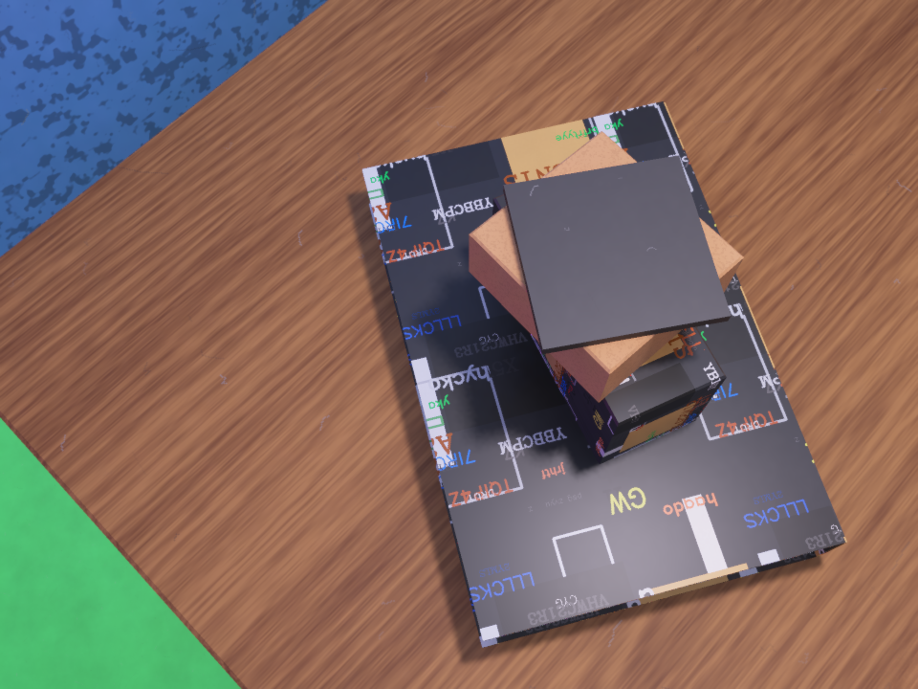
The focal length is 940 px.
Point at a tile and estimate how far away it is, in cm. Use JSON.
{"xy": [614, 255], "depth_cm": 28.7}
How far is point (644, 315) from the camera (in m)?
0.279
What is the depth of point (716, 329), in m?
0.363
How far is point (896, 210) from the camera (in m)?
0.414
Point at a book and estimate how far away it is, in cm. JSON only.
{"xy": [530, 442], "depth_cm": 34.7}
